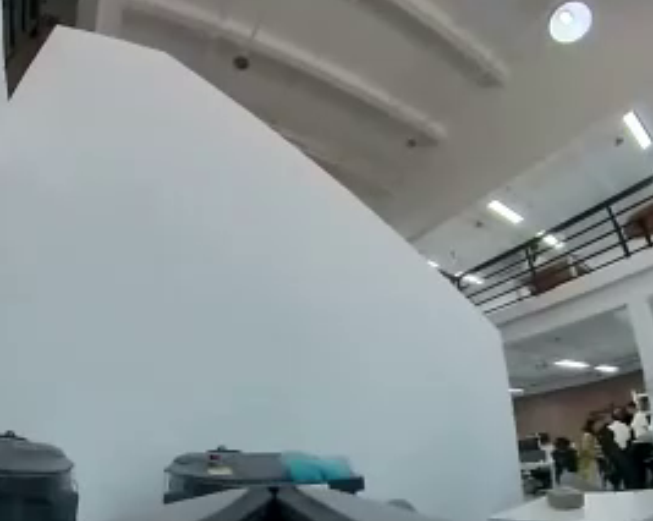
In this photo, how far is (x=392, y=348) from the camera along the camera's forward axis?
7.515 ft

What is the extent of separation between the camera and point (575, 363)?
6619 millimetres

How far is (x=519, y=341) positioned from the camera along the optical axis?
5.155m

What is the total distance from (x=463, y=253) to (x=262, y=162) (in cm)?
619.8

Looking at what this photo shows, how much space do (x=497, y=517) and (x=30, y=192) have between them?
8.718 ft

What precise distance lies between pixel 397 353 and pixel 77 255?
6.213 ft

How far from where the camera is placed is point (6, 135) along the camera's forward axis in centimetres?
144.7

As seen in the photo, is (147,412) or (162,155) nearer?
(147,412)

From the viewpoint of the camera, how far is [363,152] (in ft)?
21.542

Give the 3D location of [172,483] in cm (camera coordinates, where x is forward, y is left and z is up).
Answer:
(90.9, 44.4, -65.8)

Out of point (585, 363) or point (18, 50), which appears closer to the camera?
point (18, 50)

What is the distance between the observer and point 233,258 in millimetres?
1895

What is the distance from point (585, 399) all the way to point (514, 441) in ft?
19.659

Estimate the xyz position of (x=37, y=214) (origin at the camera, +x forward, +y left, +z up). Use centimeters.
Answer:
(139.7, 130.5, 25.1)

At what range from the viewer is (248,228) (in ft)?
6.671

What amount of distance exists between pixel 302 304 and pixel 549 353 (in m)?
6.112

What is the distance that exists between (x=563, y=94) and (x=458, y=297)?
4195 mm

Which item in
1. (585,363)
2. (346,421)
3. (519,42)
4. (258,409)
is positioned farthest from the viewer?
(585,363)

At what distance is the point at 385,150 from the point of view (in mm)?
6548

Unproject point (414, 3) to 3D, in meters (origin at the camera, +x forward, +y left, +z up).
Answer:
(4.377, -1.198, 3.304)

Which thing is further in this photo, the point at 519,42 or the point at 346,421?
the point at 519,42

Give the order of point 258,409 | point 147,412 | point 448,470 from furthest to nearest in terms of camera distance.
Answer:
point 448,470, point 258,409, point 147,412

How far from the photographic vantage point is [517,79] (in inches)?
215.23
